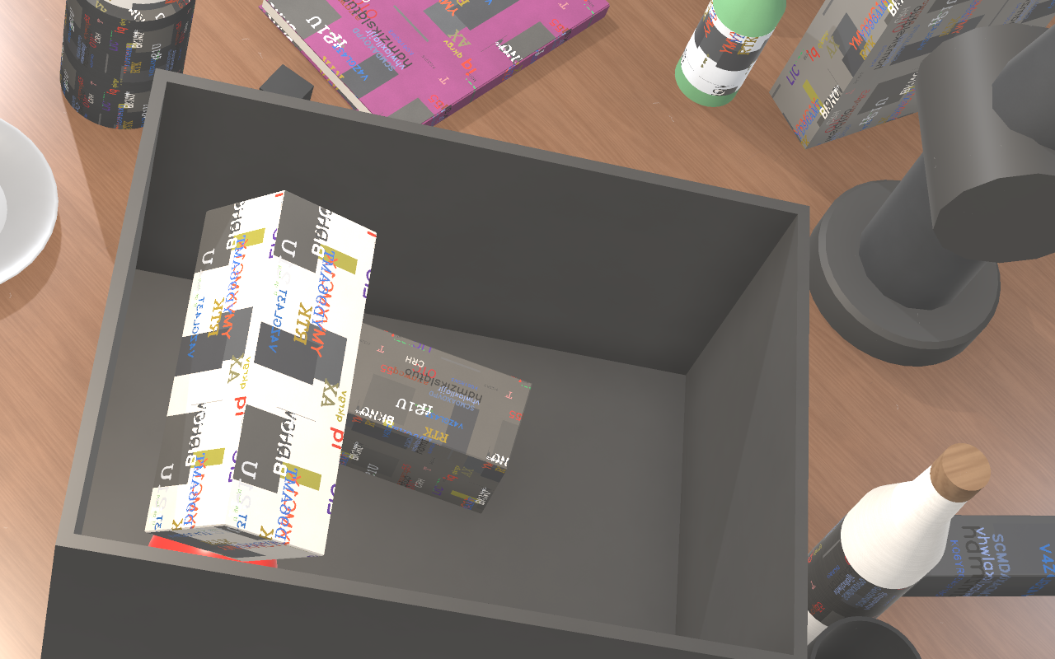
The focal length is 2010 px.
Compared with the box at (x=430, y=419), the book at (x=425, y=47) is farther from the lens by 0.21 m.
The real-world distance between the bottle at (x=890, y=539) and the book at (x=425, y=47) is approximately 0.52 m.
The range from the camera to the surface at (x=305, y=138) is 1.19 m.
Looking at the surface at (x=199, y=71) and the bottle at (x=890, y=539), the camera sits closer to the bottle at (x=890, y=539).
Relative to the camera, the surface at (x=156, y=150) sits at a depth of 1.22 m.
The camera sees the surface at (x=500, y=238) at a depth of 1.27 m.
